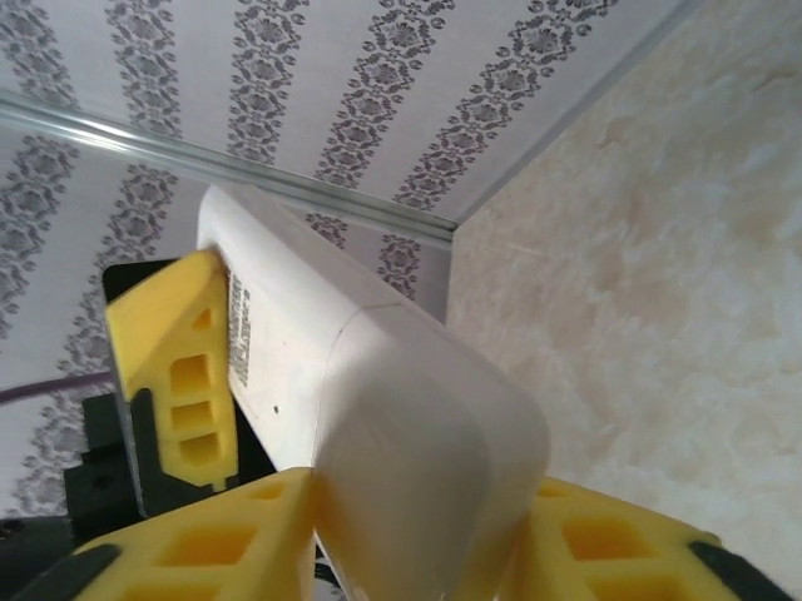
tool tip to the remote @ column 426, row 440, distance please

3.4 cm

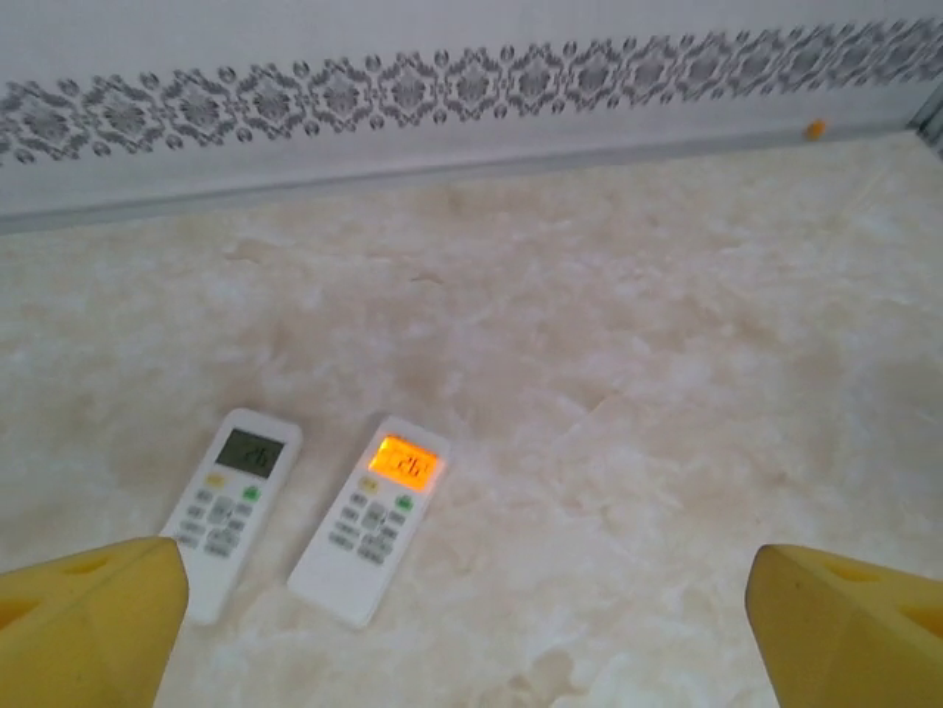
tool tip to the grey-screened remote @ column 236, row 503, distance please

31.0 cm

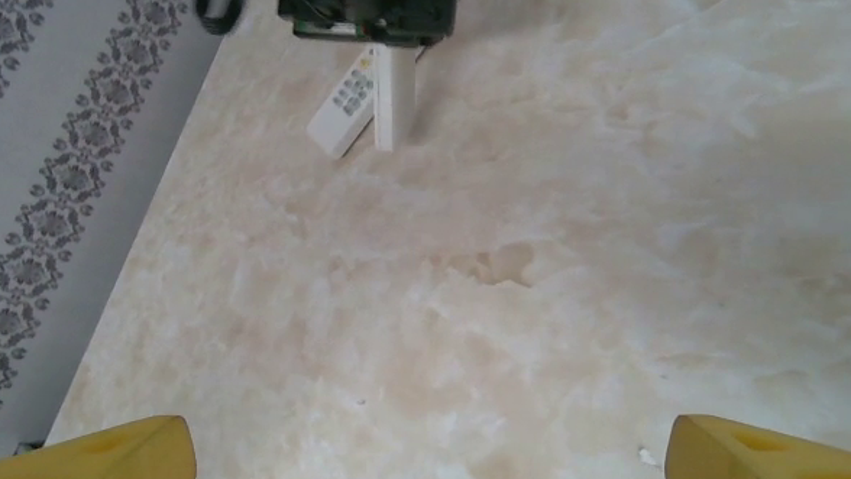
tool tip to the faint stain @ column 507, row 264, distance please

24.9 cm

